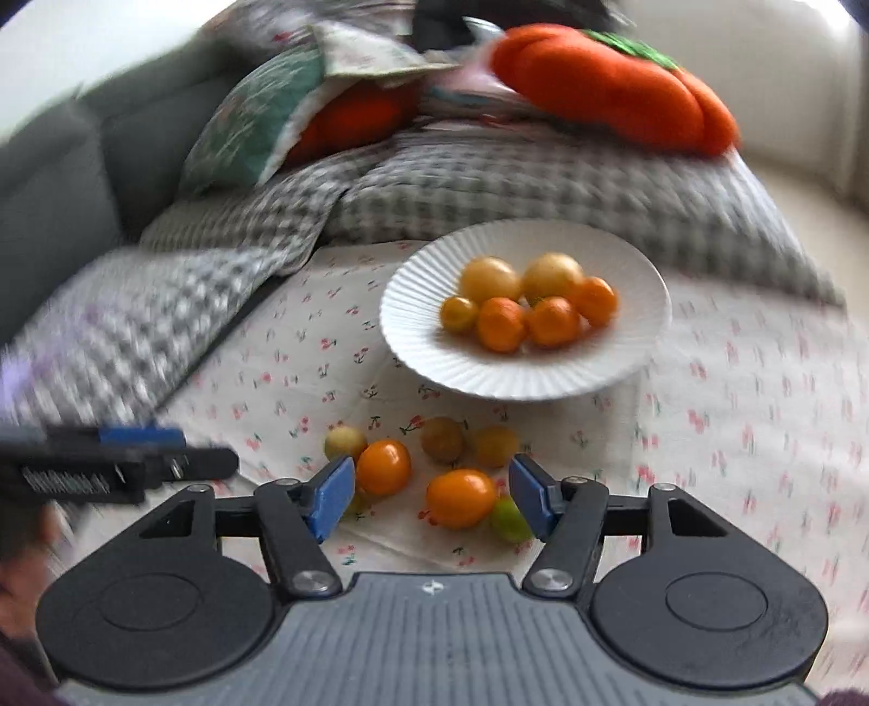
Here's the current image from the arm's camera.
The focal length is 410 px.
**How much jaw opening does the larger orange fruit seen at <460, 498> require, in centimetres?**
3.8 cm wide.

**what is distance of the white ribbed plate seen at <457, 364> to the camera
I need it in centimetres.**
The camera is 26.3 cm from the white ribbed plate seen at <457, 364>.

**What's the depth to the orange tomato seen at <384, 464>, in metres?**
It's about 0.227 m away.

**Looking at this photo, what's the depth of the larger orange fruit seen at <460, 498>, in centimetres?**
Looks like 20.3 cm.

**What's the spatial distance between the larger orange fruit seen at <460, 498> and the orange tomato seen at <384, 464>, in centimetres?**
About 5.0 cm apart.

